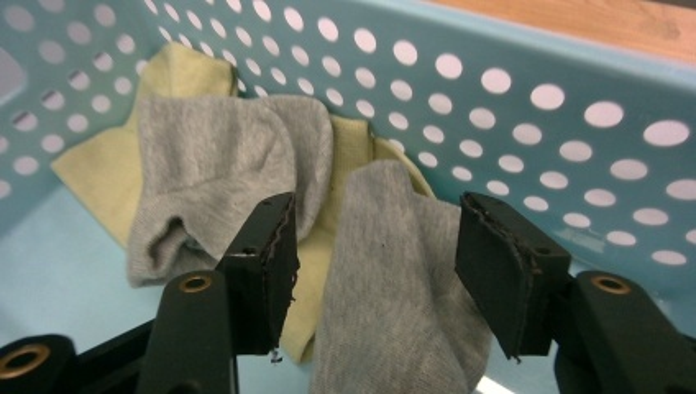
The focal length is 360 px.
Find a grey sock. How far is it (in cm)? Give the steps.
Location: (233, 151)
Edge pixels: (143, 191), (325, 191)
Apparent size = 325 - 143 = 182 px
Actual size ≈ 6.9 cm
Distance from the camera = focal length * actual size / apparent size = 360 * 6.9 / 182 = 13.6 cm
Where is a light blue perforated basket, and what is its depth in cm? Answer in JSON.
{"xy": [540, 119], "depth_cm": 10.8}
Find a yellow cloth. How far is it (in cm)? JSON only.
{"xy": [97, 168], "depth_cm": 17.8}
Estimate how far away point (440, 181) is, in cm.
15.5
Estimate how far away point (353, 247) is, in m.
0.119
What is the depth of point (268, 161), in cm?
14.8
